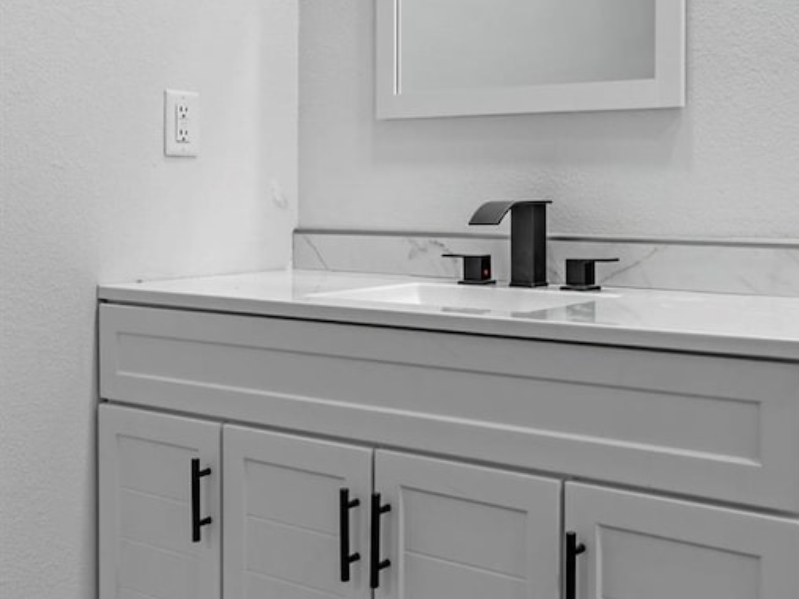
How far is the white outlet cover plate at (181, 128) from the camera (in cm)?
197.7
